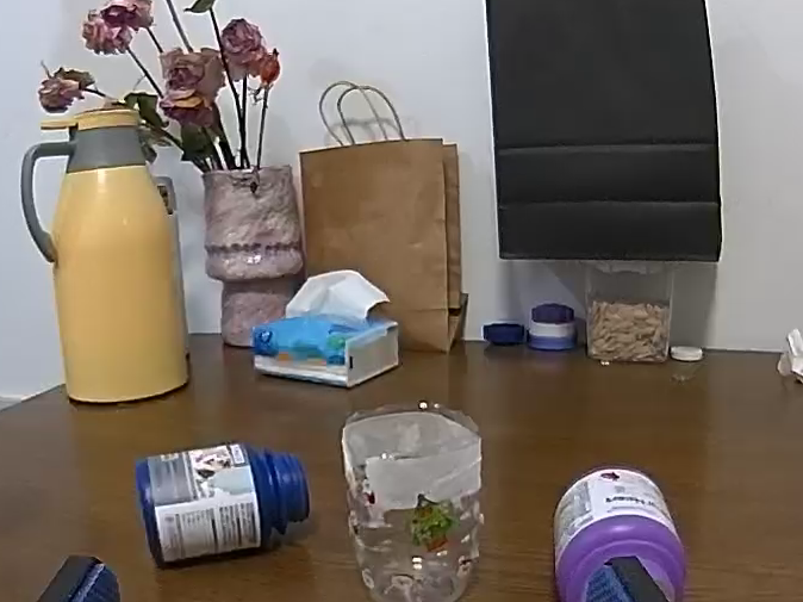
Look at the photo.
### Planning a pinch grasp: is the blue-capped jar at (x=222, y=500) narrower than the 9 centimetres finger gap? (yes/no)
yes

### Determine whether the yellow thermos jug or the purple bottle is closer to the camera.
the purple bottle

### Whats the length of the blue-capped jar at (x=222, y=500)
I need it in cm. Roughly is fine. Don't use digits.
ten centimetres

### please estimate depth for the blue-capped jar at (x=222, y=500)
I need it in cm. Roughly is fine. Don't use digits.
forty centimetres

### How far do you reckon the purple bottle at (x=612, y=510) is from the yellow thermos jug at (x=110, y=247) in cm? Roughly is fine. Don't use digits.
fifty-six centimetres

